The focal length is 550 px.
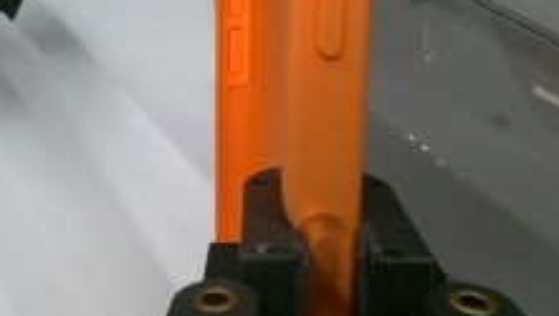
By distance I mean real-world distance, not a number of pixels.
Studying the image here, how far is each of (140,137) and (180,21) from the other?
3.70 inches

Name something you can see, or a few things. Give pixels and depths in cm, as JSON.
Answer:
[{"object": "orange phone case", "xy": [317, 59], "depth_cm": 7.4}]

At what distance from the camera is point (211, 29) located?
0.301 m

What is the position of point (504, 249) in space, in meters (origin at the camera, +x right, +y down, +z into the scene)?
(0.081, 0.033, 0.201)

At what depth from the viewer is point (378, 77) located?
271 mm

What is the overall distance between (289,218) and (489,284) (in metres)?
0.135

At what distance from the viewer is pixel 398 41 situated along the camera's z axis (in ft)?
0.957

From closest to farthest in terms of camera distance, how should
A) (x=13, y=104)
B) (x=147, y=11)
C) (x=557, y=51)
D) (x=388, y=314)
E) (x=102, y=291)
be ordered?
(x=388, y=314) < (x=102, y=291) < (x=13, y=104) < (x=557, y=51) < (x=147, y=11)

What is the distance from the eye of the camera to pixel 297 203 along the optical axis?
0.079m

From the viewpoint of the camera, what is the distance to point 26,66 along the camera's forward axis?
276 mm

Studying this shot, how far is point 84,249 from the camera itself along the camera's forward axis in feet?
0.653

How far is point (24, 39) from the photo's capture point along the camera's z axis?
29.4cm

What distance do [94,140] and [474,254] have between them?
16.2cm

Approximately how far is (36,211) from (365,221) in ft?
0.553

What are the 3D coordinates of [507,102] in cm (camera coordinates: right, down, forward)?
(10.5, -2.6, 25.9)

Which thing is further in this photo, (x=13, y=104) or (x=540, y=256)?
(x=13, y=104)

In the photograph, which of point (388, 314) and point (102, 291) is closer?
point (388, 314)

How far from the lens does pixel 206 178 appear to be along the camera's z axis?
22.4cm
